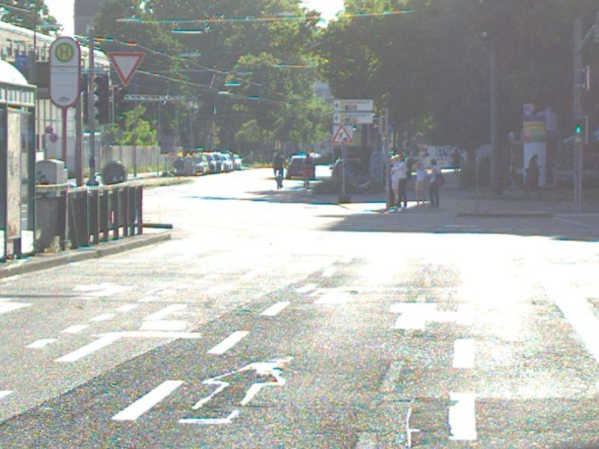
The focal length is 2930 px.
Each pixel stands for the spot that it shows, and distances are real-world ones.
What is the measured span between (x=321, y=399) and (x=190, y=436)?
281cm

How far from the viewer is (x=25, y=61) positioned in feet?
146

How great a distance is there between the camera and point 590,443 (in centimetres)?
1629

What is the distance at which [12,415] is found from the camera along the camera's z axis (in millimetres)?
17903

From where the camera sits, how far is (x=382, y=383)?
20.6 metres

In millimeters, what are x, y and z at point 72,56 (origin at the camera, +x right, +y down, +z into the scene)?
(-3823, -2797, 49307)

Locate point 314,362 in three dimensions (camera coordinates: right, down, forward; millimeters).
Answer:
(118, 1067, 22914)

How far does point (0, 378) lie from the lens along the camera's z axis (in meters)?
21.1

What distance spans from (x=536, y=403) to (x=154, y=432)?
3.47 meters

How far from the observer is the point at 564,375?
21766mm

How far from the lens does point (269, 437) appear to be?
16626mm

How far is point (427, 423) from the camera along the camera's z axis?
17512 mm

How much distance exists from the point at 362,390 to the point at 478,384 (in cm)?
101

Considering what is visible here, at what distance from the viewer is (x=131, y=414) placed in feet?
59.3

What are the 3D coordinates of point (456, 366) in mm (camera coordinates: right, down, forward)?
(1209, 1084, 22548)
